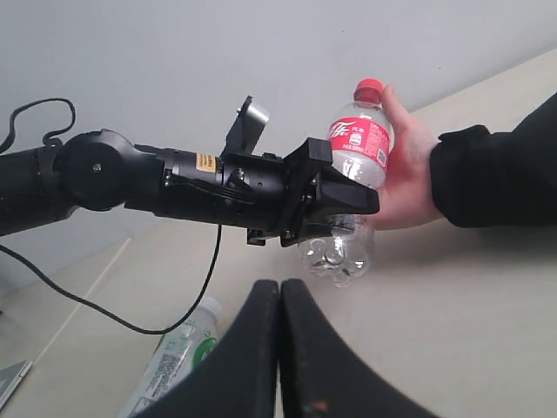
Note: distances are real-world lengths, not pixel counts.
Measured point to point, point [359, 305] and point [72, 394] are 50.0 cm apart.
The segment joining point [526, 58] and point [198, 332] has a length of 56.5 cm.
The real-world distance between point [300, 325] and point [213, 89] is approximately 71.1 cm.
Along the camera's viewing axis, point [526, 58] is 59.9 cm out.
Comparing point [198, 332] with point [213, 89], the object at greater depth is point [213, 89].
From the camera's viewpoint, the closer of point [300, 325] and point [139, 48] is point [300, 325].
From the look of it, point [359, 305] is 43.7 cm from the camera.
